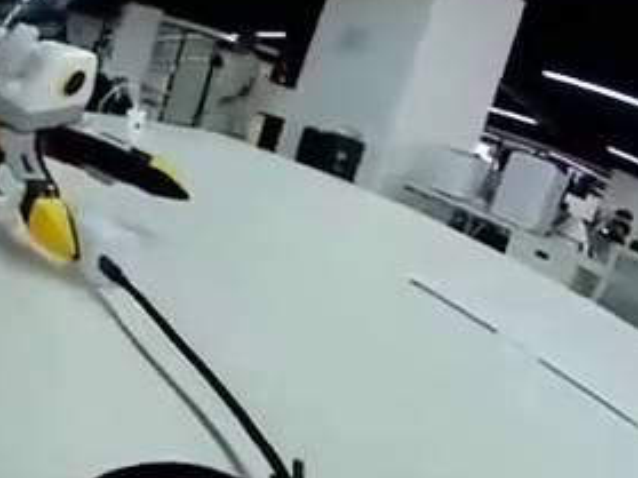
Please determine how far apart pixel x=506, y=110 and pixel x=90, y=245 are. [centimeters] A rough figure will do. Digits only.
636
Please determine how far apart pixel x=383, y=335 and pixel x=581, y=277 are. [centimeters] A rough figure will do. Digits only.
209
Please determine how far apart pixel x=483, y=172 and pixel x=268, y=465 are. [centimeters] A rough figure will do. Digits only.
283
